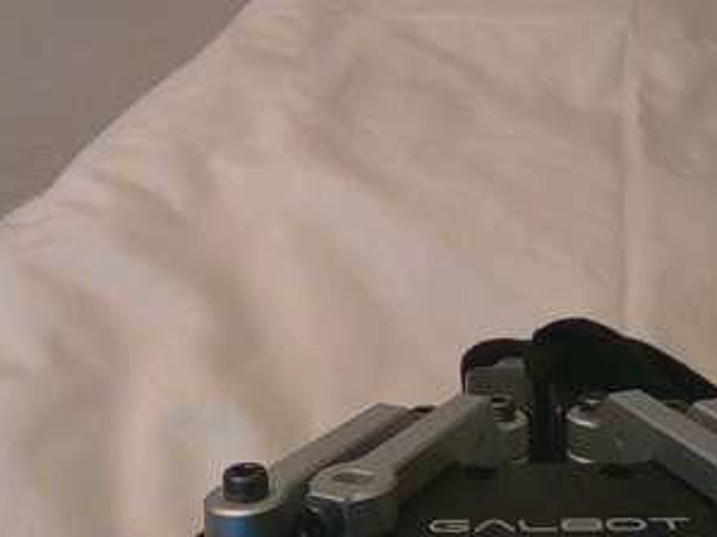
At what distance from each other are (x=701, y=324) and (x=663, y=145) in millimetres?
168

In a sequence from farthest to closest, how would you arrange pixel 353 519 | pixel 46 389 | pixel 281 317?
pixel 281 317 → pixel 46 389 → pixel 353 519

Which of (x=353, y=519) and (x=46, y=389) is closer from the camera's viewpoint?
(x=353, y=519)

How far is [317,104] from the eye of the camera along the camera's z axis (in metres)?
0.547

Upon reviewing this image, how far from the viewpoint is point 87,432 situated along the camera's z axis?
336mm

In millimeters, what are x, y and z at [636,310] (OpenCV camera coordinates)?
(118, 18, 396)

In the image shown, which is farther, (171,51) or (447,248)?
(171,51)

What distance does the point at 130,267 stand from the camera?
41.4 centimetres

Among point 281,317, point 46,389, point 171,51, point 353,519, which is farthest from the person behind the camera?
point 171,51

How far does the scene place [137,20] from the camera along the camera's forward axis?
1074mm

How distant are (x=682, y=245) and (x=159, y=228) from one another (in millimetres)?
242

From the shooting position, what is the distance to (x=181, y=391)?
356 mm

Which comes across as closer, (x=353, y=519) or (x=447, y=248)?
(x=353, y=519)

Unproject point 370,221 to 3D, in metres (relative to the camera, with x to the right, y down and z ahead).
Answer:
(0.006, -0.023, 0.448)

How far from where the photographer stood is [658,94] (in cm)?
58.8

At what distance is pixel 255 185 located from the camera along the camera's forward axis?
47.4cm

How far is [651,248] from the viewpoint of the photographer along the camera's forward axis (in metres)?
0.432

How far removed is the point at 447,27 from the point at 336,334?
35.8 cm

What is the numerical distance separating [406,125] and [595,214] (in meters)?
0.130

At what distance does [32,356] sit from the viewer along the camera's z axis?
0.363 m

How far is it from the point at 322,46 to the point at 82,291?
0.966 ft

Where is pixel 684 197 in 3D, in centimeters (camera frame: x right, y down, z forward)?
(16.9, -3.6, 47.4)

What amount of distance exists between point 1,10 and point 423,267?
820 mm
